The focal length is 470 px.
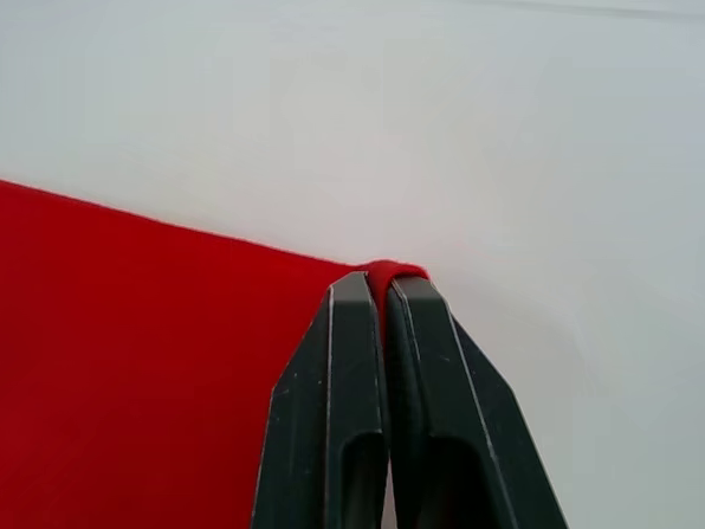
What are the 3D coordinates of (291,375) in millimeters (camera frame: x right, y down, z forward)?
(-8, 15, 64)

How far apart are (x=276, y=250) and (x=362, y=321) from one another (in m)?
0.056

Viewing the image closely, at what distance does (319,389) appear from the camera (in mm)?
60

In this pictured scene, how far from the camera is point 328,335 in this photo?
0.068 metres

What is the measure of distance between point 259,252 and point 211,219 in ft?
0.054

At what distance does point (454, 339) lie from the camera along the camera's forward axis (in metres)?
0.067

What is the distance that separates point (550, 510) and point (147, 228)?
0.120 meters

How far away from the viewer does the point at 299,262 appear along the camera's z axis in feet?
0.388

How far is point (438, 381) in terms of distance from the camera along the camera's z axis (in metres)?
0.061

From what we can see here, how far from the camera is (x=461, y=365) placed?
0.207 ft

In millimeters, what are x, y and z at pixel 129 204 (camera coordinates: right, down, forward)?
(-64, -17, 133)

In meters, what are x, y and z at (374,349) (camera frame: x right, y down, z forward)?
(0.003, 0.012, 0.064)

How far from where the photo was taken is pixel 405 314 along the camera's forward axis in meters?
0.071

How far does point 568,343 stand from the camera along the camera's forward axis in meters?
0.091

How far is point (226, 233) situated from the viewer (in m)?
0.120

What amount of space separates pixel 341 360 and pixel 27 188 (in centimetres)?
14.0
